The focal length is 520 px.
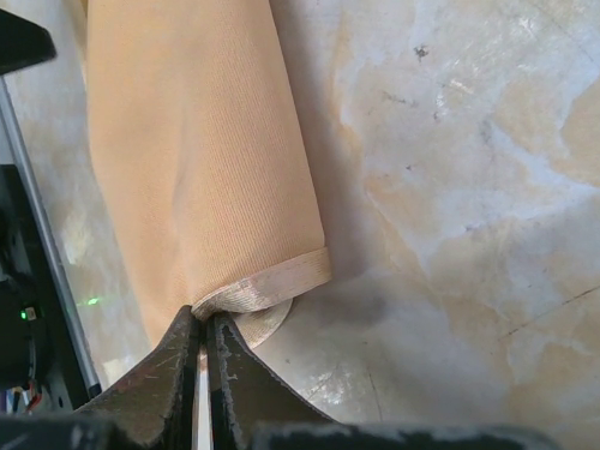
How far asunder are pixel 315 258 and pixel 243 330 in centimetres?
3.4

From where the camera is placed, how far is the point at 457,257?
0.374ft

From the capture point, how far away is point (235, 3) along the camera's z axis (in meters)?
0.130

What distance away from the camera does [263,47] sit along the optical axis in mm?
131

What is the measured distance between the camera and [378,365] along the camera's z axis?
0.427 ft

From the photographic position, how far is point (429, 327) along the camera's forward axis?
0.120m

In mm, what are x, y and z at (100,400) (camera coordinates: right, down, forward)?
(-32, 28, 78)

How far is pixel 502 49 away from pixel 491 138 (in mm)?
16

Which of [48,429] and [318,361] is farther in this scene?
[318,361]

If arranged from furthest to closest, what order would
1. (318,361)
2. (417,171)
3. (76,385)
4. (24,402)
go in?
(24,402) → (76,385) → (318,361) → (417,171)

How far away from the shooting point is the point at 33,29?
0.176 metres

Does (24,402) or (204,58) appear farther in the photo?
(24,402)

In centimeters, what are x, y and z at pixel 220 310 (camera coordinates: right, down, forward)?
(-2.1, 2.2, 13.1)

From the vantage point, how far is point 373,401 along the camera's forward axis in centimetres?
13.2

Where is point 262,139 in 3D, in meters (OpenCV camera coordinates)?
(-0.010, -0.021, 0.127)

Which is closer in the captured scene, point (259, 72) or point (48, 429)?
point (48, 429)

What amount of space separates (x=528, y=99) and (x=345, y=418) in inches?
3.46

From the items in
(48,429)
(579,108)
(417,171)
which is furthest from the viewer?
(417,171)

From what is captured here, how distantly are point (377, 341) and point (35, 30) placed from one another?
0.157 metres

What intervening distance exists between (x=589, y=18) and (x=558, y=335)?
55 millimetres

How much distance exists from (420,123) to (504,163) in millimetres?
20

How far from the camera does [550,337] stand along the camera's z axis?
103mm

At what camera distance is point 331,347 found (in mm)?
140
